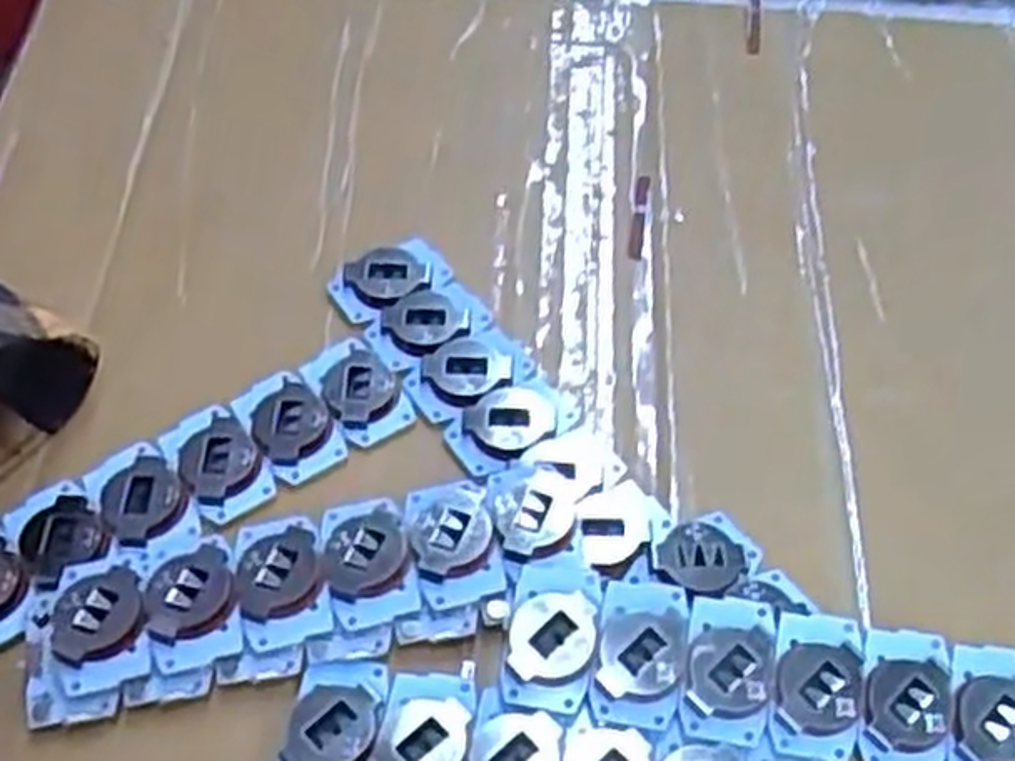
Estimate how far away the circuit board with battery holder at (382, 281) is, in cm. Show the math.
Edge pixels: (334, 303), (438, 252)
Real size ~ 2.9 cm
Apparent size = sqrt((438 - 334)**2 + (303 - 252)**2) = 116 px
Focal length ~ 1190 px
Depth = focal length * real size / apparent size = 1190 * 2.9 / 116 = 29.8 cm
